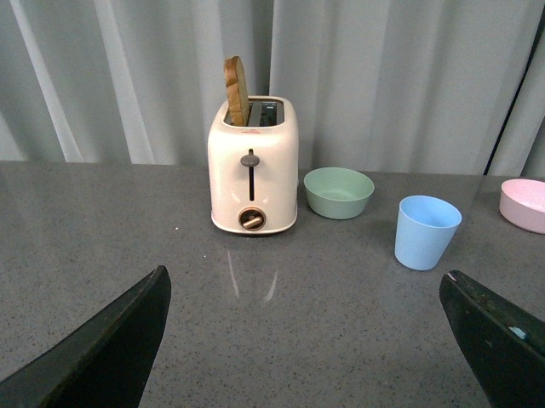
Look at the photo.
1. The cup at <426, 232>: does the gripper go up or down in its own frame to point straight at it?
down
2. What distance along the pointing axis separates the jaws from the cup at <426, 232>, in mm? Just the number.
276
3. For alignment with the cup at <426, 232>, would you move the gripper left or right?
right
